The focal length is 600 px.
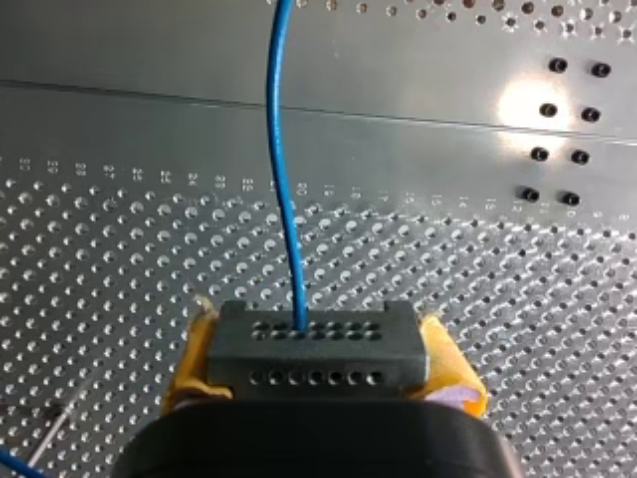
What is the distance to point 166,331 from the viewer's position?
1.542 ft

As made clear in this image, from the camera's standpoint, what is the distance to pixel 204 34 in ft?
1.34

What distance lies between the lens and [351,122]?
427 mm

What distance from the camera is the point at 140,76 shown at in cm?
41.4

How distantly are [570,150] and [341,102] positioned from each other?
0.17 m

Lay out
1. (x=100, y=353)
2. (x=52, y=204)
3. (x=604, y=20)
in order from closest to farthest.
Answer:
(x=604, y=20)
(x=52, y=204)
(x=100, y=353)

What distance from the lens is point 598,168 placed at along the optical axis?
441mm

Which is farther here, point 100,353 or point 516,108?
point 100,353

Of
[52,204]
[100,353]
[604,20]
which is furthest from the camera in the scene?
[100,353]

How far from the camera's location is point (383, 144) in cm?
43.2

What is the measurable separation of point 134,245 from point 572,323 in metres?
0.34

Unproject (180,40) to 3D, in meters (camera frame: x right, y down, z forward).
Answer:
(-0.094, -0.134, 0.409)

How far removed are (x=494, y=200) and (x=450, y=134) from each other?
60mm

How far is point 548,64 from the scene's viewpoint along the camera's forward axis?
1.376ft

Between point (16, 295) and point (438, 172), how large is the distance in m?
0.33

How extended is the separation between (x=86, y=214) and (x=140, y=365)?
0.13 metres

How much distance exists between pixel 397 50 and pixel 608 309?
0.26 m

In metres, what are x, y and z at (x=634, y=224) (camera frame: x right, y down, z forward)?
(0.235, -0.011, 0.454)

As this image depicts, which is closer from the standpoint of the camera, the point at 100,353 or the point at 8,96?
the point at 8,96

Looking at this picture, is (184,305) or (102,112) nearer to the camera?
(102,112)

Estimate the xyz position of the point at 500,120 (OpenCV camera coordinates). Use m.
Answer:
(0.128, -0.083, 0.429)

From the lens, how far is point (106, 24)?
1.327ft

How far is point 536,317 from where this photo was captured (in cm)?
47.3
